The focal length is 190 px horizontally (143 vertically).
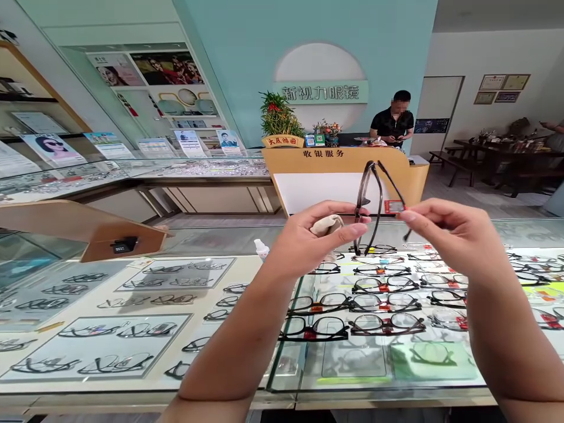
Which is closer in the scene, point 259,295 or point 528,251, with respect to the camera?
point 259,295

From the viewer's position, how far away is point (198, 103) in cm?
279.3

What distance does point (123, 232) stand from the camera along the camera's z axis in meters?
0.86

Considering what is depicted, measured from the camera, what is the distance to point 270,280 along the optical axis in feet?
0.71

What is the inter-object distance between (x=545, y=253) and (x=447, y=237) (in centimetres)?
98.2

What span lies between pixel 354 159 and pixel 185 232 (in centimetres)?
127.1

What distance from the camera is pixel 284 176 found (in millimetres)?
1742

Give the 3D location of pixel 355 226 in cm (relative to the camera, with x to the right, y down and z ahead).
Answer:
(7.5, 2.2, 18.8)

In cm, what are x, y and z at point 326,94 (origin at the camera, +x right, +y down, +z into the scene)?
(51.3, -187.3, 220.2)

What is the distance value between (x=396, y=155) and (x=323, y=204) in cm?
151.8

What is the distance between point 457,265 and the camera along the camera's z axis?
0.449ft

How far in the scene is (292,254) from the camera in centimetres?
20.5

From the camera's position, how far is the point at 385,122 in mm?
1729

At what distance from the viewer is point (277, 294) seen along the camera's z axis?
9.00 inches

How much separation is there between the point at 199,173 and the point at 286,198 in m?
1.02

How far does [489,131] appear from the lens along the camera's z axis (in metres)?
2.09

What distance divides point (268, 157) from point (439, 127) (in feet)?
12.97

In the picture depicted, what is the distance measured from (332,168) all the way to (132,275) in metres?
1.39

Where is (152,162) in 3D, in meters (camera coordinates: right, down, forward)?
(-1.493, -0.813, 3.096)
